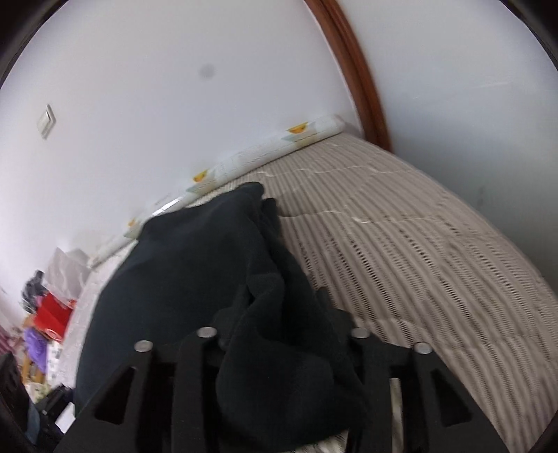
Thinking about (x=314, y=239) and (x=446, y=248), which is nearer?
(x=446, y=248)

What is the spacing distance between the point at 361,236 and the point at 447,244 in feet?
0.301

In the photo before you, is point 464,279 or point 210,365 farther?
point 464,279

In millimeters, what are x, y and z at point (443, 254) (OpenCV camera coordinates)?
(145, 16, 156)

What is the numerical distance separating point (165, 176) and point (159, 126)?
0.132m

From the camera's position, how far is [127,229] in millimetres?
486

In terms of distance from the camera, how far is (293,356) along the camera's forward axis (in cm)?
7.0

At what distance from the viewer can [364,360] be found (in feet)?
0.204

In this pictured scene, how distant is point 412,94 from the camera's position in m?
0.286

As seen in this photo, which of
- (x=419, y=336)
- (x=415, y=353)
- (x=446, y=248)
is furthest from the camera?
(x=446, y=248)

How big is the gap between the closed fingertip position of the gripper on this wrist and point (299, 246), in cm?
11.2

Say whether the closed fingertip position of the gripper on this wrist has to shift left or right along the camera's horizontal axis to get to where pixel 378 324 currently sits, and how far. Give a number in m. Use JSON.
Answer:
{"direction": "right", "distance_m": 0.070}

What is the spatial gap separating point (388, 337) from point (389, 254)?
0.080 m

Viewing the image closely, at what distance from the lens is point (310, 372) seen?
0.206ft

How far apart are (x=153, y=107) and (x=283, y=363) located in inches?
22.12

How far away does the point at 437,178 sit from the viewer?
35.1cm

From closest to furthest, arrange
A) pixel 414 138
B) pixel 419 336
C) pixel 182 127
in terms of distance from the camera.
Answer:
1. pixel 419 336
2. pixel 414 138
3. pixel 182 127

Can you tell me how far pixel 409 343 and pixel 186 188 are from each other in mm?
510

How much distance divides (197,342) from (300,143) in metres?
0.449

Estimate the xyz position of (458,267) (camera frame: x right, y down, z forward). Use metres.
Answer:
(0.152, 0.026, 0.140)

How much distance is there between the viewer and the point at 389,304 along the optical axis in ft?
0.491

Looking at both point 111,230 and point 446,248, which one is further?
point 111,230

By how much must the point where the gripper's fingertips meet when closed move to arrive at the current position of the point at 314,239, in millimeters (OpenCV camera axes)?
(33, -34, 107)

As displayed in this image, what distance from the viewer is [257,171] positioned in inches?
17.87

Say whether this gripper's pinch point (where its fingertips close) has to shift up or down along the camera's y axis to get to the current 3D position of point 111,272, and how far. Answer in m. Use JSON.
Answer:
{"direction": "down", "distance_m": 0.056}

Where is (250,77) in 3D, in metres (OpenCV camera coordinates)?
(-0.075, -0.364, 0.385)

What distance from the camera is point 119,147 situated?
15.74 inches
